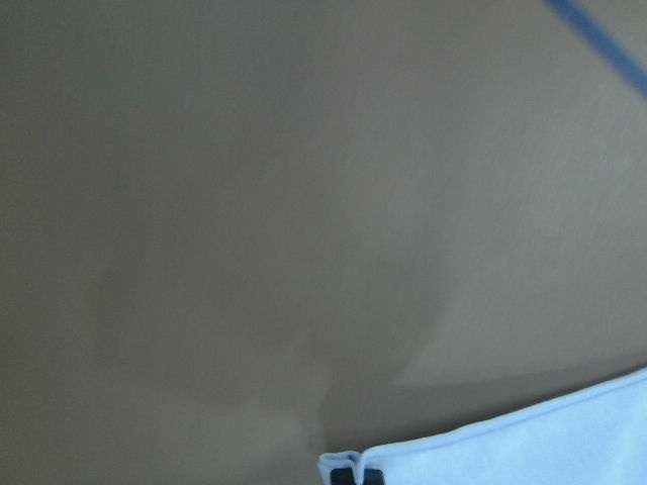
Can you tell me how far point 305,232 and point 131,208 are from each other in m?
0.07

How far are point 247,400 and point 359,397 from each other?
0.146 feet

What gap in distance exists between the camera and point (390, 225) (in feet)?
0.62

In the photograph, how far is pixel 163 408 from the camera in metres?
0.18

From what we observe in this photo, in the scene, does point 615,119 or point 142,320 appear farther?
point 615,119

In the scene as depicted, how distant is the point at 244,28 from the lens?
188mm

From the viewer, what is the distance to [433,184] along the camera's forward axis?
192mm

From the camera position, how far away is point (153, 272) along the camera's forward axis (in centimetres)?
18.3

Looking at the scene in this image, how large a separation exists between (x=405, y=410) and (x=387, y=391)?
0.036ft

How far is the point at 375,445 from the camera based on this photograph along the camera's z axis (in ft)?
0.62

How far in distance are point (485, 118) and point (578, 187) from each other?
0.162ft

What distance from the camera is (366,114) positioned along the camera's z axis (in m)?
0.19

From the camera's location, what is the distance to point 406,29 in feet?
0.64

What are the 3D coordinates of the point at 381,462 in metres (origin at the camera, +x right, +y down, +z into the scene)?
(0.023, 0.086, 0.187)

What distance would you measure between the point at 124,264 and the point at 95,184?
33mm

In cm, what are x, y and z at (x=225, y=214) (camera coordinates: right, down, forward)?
(-3.8, -1.2, 18.3)

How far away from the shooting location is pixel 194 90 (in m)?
0.19

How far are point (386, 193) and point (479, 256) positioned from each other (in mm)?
46

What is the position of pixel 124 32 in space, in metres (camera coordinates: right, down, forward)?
(-0.079, -0.085, 0.187)
